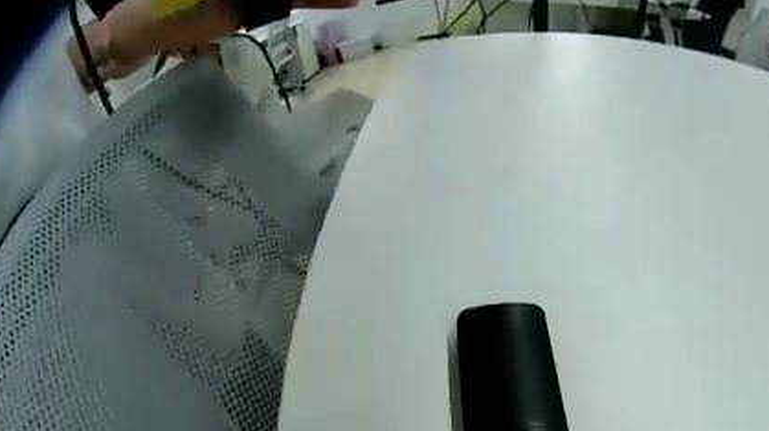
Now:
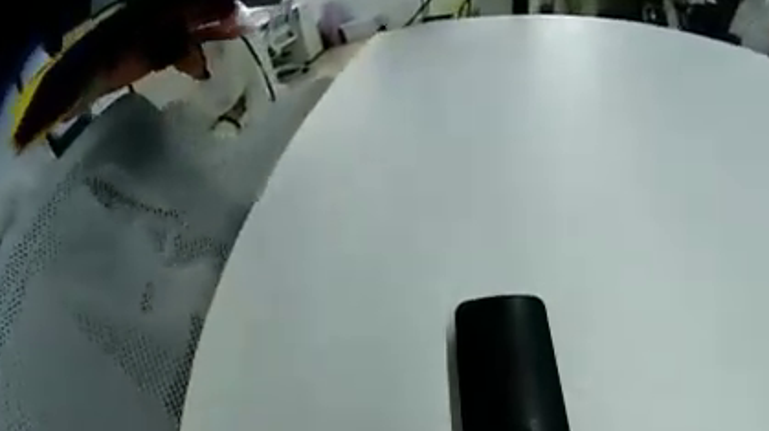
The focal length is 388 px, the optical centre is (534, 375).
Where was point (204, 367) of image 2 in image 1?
[296, 361]
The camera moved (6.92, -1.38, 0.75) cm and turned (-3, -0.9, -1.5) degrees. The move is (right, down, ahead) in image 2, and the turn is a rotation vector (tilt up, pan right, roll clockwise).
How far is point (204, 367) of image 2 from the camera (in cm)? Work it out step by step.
Match in image 1: (296, 361)
Lens distortion: too large to triangulate
Depth ~ 15.6 cm
